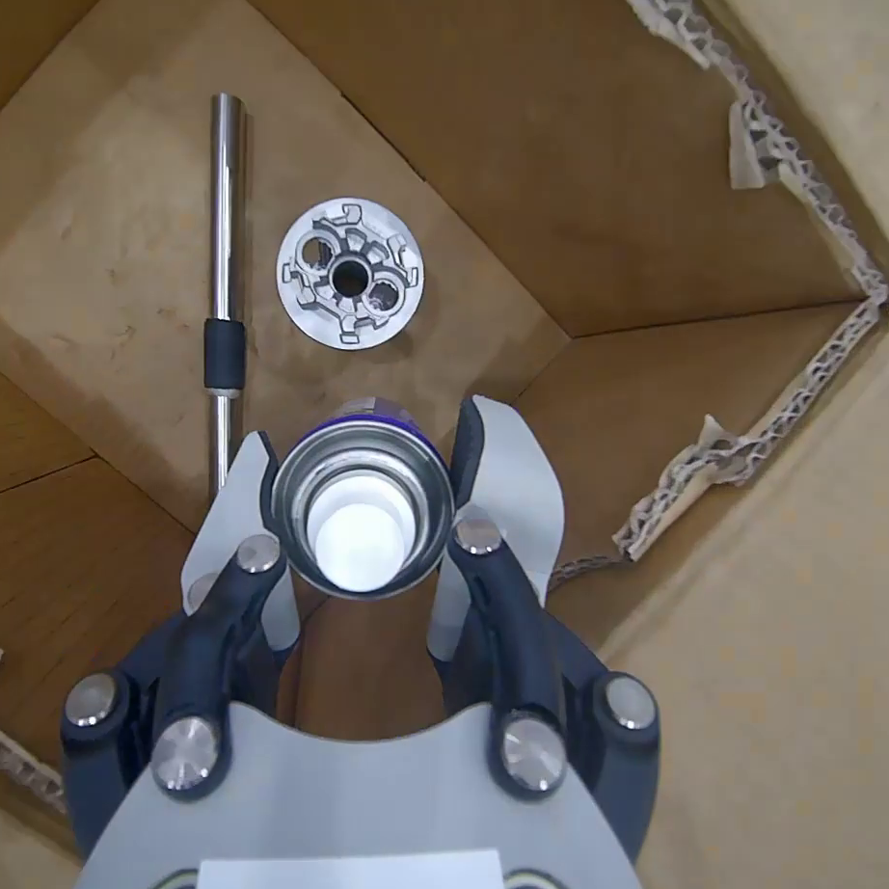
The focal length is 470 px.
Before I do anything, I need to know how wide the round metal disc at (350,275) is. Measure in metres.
0.060 meters.
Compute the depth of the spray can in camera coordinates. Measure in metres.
0.097 meters.
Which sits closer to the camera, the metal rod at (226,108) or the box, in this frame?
The box.
